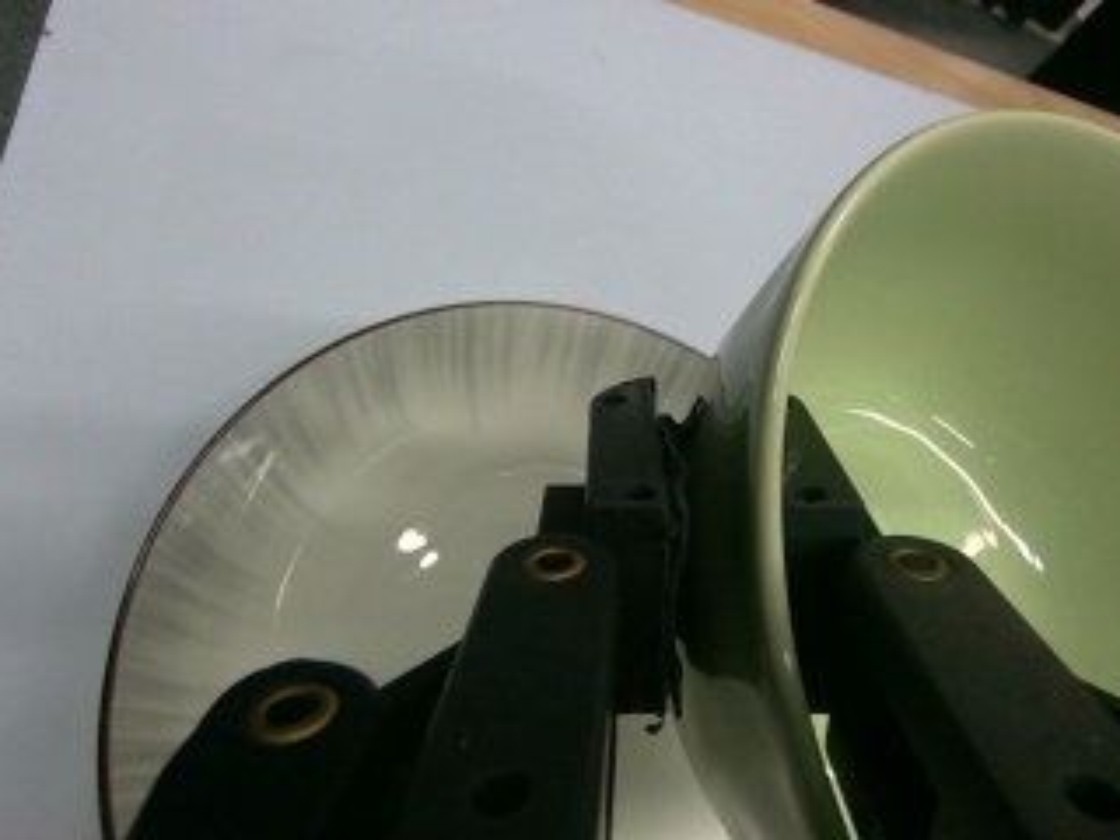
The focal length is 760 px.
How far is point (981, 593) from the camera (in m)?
0.068
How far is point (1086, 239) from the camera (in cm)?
15.6
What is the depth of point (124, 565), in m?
0.159
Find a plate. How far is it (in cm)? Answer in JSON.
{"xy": [348, 502], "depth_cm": 17.3}
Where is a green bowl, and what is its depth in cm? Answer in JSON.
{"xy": [1058, 358], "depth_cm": 17.3}
